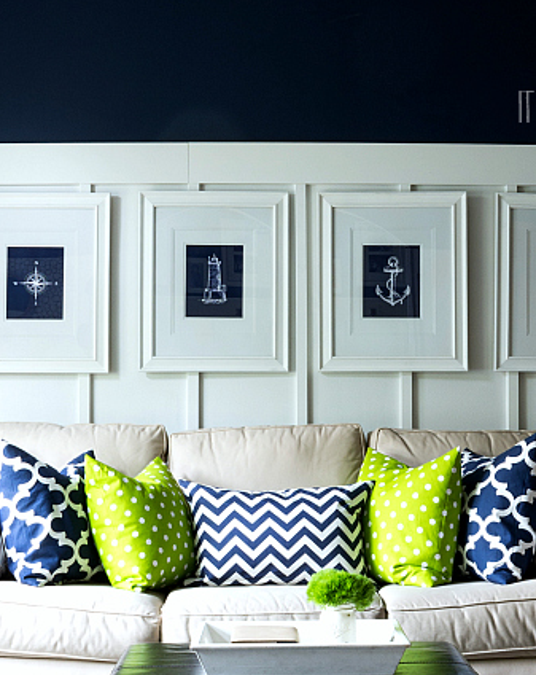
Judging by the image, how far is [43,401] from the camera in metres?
4.11

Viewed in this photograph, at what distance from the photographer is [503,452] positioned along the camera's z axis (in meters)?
3.65

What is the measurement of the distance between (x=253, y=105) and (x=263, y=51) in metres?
0.21

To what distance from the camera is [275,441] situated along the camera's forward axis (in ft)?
12.4

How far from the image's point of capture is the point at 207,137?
4.19 meters

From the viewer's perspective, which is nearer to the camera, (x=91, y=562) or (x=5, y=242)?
(x=91, y=562)

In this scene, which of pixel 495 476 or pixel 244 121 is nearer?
pixel 495 476

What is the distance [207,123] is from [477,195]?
1.07 meters

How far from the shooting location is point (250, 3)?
425cm

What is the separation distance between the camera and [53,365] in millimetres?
4093

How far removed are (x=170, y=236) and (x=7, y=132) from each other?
0.74 metres

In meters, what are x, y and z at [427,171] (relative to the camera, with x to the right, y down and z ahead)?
(0.61, -0.63, 4.17)

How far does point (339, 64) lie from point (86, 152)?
102 centimetres

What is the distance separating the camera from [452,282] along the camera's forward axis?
4127 mm

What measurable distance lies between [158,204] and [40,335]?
66 centimetres

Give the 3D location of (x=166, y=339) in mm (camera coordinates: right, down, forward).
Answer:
(-387, 11, 4115)

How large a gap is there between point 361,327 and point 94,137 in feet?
4.09

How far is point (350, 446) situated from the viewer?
12.5ft

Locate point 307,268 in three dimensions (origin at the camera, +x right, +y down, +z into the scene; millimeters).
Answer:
(152, -261, 4146)

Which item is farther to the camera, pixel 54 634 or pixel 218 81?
pixel 218 81

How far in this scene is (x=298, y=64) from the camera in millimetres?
4228
